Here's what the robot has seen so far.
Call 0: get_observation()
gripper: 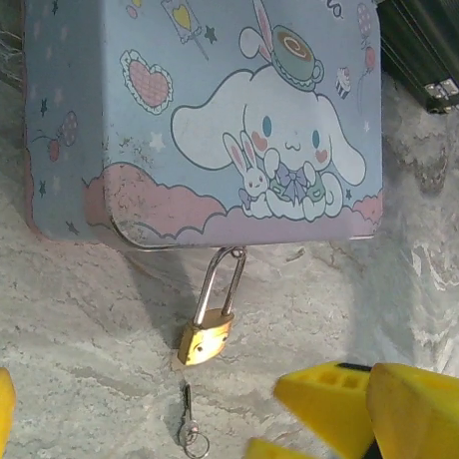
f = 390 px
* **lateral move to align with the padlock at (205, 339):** Right: 1 centimetre
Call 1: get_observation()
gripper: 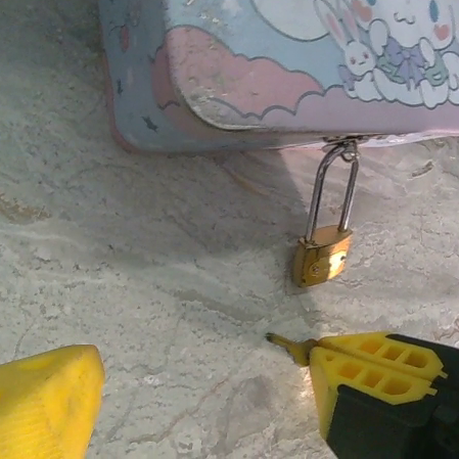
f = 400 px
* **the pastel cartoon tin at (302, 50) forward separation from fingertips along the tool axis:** 6 centimetres
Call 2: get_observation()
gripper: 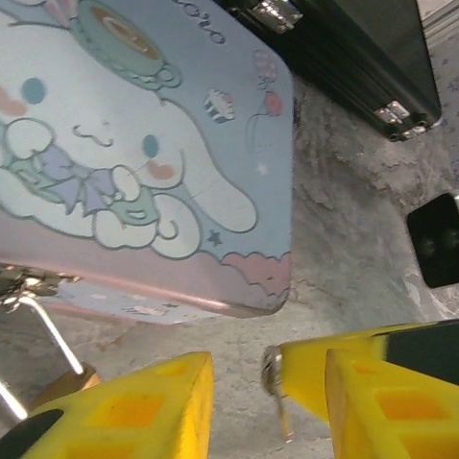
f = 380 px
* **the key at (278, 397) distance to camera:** 13 centimetres
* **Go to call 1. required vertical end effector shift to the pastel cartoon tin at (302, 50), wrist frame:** Up: 6 centimetres
